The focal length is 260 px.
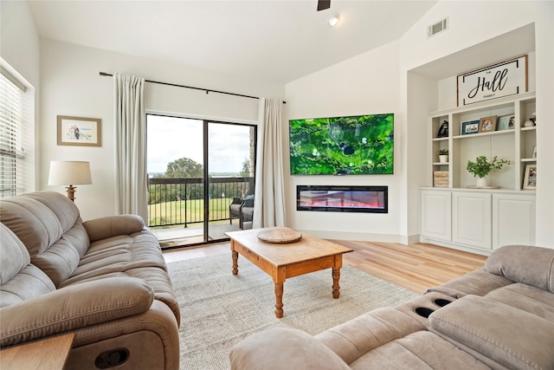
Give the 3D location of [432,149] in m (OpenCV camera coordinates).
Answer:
(2.50, -0.57, 4.15)

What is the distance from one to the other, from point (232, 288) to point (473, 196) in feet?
11.0

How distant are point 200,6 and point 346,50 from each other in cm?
227

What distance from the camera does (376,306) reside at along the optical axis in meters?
2.12

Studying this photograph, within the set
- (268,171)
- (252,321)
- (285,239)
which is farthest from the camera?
(268,171)

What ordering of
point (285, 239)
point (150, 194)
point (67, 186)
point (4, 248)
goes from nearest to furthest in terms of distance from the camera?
point (4, 248) → point (285, 239) → point (67, 186) → point (150, 194)

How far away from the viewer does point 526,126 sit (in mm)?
3164

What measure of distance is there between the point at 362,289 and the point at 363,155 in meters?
2.33

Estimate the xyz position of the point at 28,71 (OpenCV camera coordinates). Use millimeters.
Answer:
(-2561, -1167, 2652)

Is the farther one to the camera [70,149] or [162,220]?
[162,220]

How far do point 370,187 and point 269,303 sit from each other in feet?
9.03

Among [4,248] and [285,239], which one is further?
[285,239]

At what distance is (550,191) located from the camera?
2.51 meters

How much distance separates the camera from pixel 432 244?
156 inches

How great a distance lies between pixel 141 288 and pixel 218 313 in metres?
1.18

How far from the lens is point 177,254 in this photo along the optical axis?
143 inches

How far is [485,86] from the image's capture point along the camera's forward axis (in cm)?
363

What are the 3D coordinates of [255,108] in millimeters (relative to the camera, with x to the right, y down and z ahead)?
(-367, -1318, 4461)

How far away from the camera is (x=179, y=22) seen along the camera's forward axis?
3055 mm

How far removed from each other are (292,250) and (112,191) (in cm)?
262

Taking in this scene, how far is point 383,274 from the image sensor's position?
9.27 feet

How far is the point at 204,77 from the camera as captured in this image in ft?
13.2
